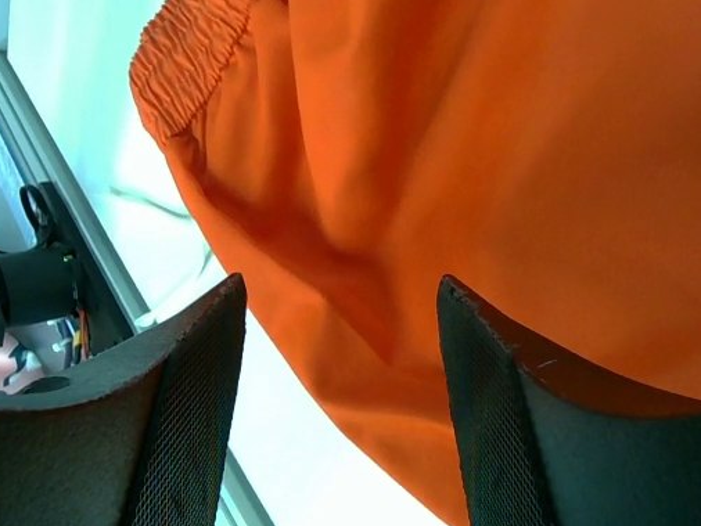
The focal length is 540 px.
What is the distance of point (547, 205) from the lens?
16.6 centimetres

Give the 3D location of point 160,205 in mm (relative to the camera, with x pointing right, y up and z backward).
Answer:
(-117, 35, -341)

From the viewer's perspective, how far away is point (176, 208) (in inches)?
12.90

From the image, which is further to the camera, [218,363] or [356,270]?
[356,270]

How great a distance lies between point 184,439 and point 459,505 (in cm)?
13.5

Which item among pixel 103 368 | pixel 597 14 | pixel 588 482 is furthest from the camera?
pixel 597 14

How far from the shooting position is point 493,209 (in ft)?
0.59

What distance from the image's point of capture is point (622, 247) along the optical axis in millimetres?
154

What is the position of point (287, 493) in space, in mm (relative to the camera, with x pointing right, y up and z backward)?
(-32, -123, -295)

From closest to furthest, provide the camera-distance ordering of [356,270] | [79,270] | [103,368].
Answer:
[103,368]
[356,270]
[79,270]

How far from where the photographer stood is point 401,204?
20.3 centimetres

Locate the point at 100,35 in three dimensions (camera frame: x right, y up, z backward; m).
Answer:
(-0.168, 0.154, -0.366)

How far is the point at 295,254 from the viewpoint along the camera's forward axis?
0.22 m

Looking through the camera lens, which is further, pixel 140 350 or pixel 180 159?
pixel 180 159

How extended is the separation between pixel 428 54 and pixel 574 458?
5.93 inches

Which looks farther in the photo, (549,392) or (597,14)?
(597,14)

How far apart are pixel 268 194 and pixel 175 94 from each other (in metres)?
0.07

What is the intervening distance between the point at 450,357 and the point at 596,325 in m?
0.06

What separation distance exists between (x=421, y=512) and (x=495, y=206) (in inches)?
5.31

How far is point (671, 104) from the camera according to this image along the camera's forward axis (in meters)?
0.14

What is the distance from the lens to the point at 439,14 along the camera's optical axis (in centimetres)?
17.6

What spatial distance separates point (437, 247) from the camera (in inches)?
7.75

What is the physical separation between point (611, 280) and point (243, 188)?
0.506ft
